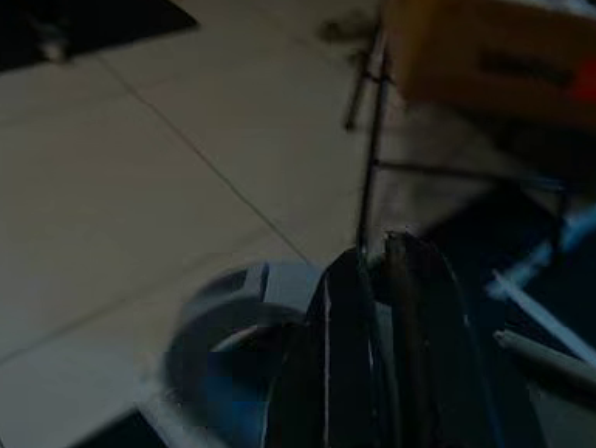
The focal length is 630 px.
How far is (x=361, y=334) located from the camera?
79 millimetres

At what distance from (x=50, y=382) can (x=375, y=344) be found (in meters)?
0.96

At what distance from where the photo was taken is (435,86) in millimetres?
849

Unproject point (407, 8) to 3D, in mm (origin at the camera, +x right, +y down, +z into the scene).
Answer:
(153, -300, 852)

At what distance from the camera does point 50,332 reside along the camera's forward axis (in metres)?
1.00

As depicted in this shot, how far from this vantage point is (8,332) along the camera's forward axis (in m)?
0.99

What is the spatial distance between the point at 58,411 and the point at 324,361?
3.087ft

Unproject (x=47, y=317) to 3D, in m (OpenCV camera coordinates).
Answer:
(-0.387, 0.142, 1.014)

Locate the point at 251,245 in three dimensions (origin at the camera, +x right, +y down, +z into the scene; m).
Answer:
(-0.083, 0.037, 1.157)

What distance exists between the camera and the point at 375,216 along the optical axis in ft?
4.09

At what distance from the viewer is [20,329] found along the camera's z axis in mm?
995

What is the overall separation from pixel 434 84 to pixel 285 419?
824mm

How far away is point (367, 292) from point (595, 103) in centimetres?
89.0

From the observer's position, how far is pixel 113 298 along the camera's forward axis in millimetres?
1049

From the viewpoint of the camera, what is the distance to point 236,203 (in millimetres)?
1231

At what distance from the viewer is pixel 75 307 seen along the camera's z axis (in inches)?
40.59
